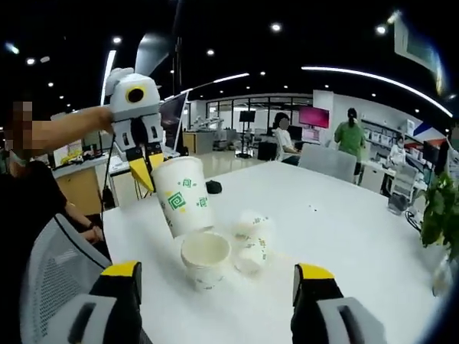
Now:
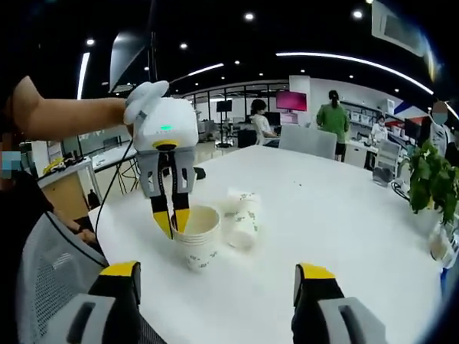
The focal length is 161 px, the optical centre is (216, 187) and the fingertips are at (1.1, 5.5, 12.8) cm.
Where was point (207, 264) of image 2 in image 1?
[213, 287]
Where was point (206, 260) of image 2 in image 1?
[212, 283]
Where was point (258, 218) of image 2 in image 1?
[269, 245]
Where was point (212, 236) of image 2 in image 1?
[219, 260]
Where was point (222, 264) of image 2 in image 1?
[227, 289]
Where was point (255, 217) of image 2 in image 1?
[266, 245]
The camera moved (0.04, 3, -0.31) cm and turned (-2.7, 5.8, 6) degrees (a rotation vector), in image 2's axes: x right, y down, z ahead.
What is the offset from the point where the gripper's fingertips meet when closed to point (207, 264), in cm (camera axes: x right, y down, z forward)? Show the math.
Match in image 1: (213, 287)
Lens distortion: too large to triangulate
Depth by eye: about 24.2 cm
Right of the camera: about -1.4 cm
Down from the camera: about 12.5 cm
From the fingertips = (right, down, depth) - fingertips = (-1.4, 12.5, 24.2) - (1.1, 5.5, 12.8) = (-2.5, 7.0, 11.4) cm
Between the fingers? no
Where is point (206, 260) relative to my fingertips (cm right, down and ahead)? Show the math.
Match in image 1: (212, 283)
Lens distortion: too large to triangulate
Depth by eye: about 23.3 cm
Right of the camera: about -1.4 cm
Down from the camera: about 11.3 cm
From the fingertips = (right, down, depth) - fingertips = (-1.4, 11.3, 23.3) - (1.1, 5.5, 12.8) = (-2.5, 5.8, 10.5) cm
Between the fingers? no
